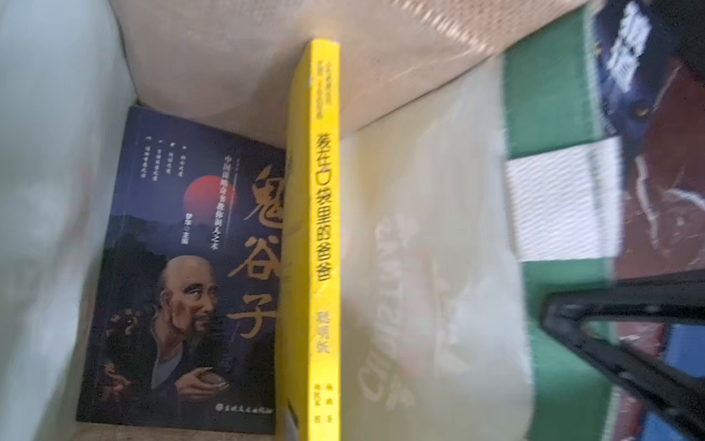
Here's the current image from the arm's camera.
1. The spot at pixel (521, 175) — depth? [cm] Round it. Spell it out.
Sixteen centimetres
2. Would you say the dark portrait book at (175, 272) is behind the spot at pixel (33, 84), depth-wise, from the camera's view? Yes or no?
Yes
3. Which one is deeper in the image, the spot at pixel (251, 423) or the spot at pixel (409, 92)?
The spot at pixel (251, 423)
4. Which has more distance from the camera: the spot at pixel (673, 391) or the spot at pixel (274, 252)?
The spot at pixel (274, 252)
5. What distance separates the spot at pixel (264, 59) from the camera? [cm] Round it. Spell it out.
Eighteen centimetres
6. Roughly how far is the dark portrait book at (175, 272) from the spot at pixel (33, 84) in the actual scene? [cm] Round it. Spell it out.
Sixteen centimetres
